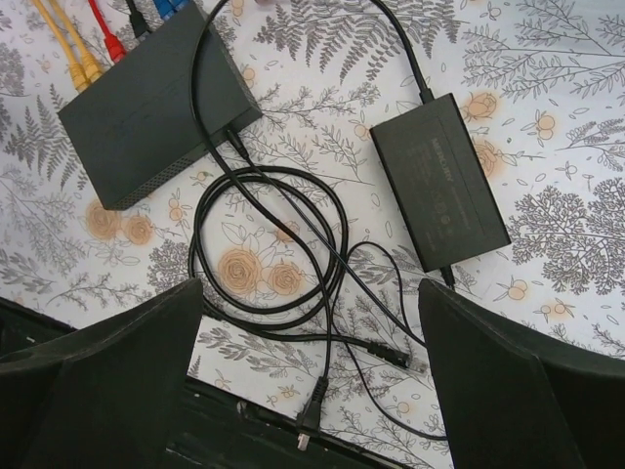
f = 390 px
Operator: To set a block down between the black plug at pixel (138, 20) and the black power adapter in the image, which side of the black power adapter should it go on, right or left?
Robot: Left.
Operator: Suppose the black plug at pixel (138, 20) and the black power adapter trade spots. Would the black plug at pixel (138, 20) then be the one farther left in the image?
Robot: No.
